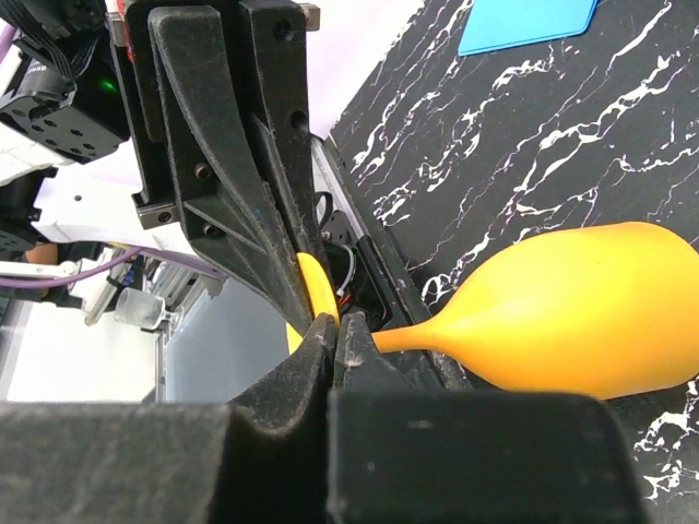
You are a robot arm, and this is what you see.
How far back from the lens is point (281, 384) in cm? No need to be exact. -> 9cm
Please report the distance between the lens and point (117, 354). Use cm. No need to be exact. -> 258cm
what is distance of point (311, 242) to the camera
Use cm. No need to be exact. -> 18cm
please estimate depth for point (177, 46)
Use cm. No need to be exact. -> 16cm
Estimate depth: point (26, 22). Use cm. No need to be exact. -> 23cm
